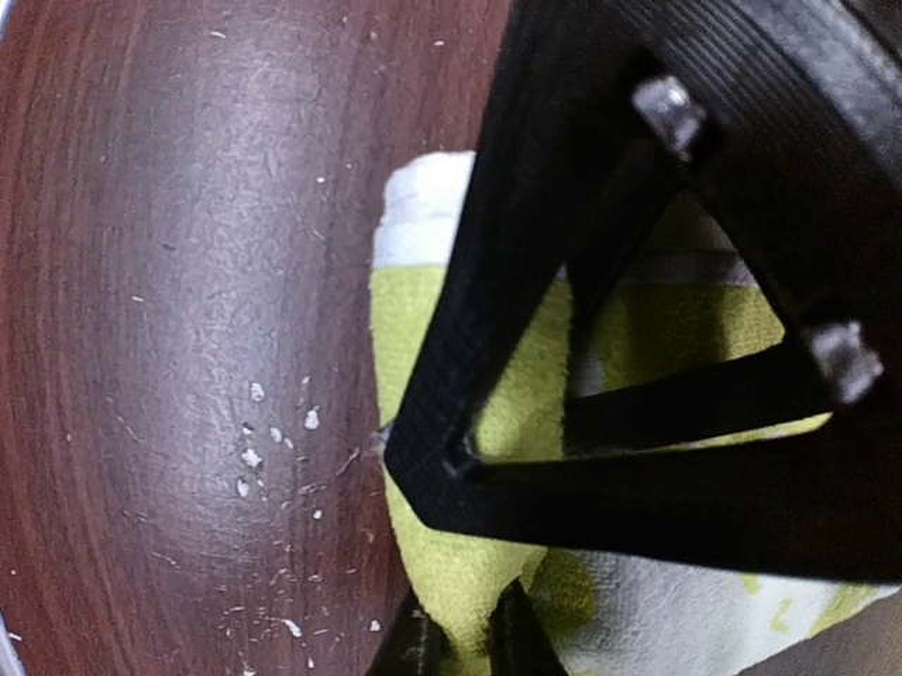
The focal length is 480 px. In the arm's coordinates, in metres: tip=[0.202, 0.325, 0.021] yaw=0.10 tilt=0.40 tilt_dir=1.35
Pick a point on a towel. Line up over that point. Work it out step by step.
Towel: at (622, 616)
Spot straight below the gripper: (465, 590)
Error right in the picture ≈ 0.036 m
Error up in the picture ≈ -0.012 m
Picture right, in the arm's axes = (cos(yaw), sin(yaw)) = (cos(0.10), sin(0.10)) = (0.995, 0.100)
Picture up, in the arm's axes = (-sin(yaw), cos(yaw)) = (-0.100, 0.995)
Move = error right × picture right + error up × picture up = 0.036 × (0.995, 0.100) + (-0.012) × (-0.100, 0.995) = (0.037, -0.008) m
New position = tip + move = (0.202, 0.325) + (0.037, -0.008) = (0.239, 0.317) m
Length of the move = √(0.037² + (-0.008)²) = 0.038 m
Lined up already (within 0.02 m)? 0.038 ≥ 0.02, so no
